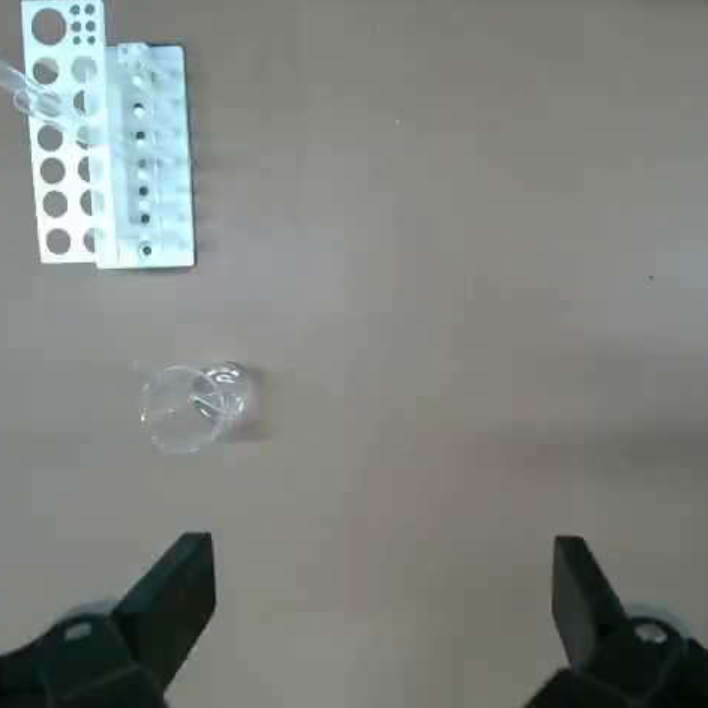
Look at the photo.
estimated width of the rod vessel at <194, 407>	8.7 centimeters
length (the rod vessel at <194, 407>)	12.3 centimeters
distance camera to the rod vessel at <194, 407>	61.9 centimeters
